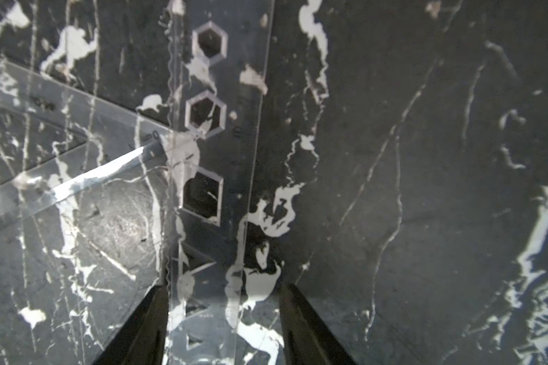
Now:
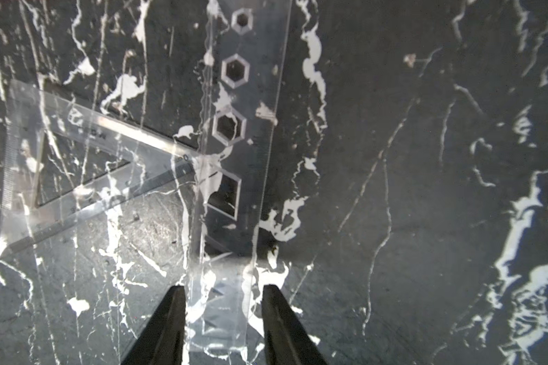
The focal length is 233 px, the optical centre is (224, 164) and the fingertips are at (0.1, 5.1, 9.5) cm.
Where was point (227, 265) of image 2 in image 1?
[208, 266]
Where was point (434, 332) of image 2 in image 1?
[445, 335]
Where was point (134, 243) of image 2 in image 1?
[95, 243]
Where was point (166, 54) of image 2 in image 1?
out of view
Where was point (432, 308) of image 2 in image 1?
[444, 309]
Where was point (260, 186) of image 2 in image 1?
[248, 171]
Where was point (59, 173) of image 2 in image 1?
out of view
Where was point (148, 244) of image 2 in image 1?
[112, 243]
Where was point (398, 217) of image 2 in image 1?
[410, 206]
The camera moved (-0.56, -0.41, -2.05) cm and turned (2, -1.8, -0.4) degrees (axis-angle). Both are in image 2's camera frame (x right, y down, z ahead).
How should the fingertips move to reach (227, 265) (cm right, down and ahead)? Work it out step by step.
In image 1: (208, 266)
Lens distortion: small
Corrected for the turn = (208, 266) rotated by (-2, 1.8, 0.4) degrees = (214, 276)
Disparity in x = 214 - 227 = -13 px
Pixels from centre = 214 - 224 = -10 px
Depth = (focal length · move right - pixels from centre · move ahead) / disparity = (233 · (-0.56) - (-10) · (-2.05)) / (-13) = (-130.48 - 20.5) / (-13) = -150.98 / (-13) = 11.6 cm
Right of the camera ≈ 0.2 cm
Down from the camera ≈ 4.7 cm
From the fingertips = (right, down, depth) - fingertips = (0.2, 4.7, 11.6) - (0.1, 5.1, 9.5) = (0.1, -0.4, 2.1) cm
Would the fingertips close on that exact spot? no
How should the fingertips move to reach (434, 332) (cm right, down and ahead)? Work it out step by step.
In image 1: (445, 335)
Lens distortion: small
Corrected for the turn = (445, 335) rotated by (-2, 1.8, 0.4) degrees = (464, 355)
Disparity in x = 464 - 434 = 30 px
Pixels from centre = 464 - 224 = 240 px
Depth = (focal length · move right - pixels from centre · move ahead) / disparity = (233 · (-0.56) - 240 · (-2.05)) / 30 = (-130.48 - (-492)) / 30 = 361.52 / 30 = 12.1 cm
Right of the camera ≈ 11.0 cm
Down from the camera ≈ 8.2 cm
From the fingertips = (right, down, depth) - fingertips = (11.0, 8.2, 12.1) - (0.1, 5.1, 9.5) = (10.9, 3.1, 2.6) cm
Would the fingertips close on that exact spot? no
